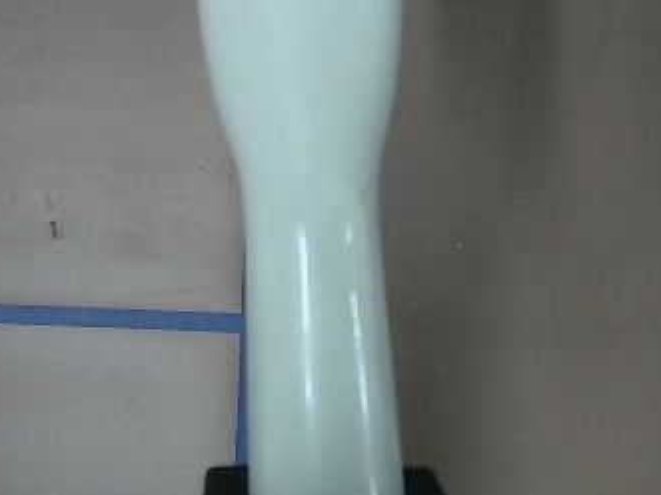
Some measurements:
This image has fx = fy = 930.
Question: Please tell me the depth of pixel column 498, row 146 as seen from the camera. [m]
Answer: roughly 0.460 m

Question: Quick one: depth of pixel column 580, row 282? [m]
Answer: roughly 0.470 m

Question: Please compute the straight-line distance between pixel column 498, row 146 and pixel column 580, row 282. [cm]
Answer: roughly 7.9 cm

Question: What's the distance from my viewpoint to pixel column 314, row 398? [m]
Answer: roughly 0.147 m

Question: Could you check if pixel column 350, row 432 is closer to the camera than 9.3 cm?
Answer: no

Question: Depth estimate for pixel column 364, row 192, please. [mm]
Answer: roughly 157 mm

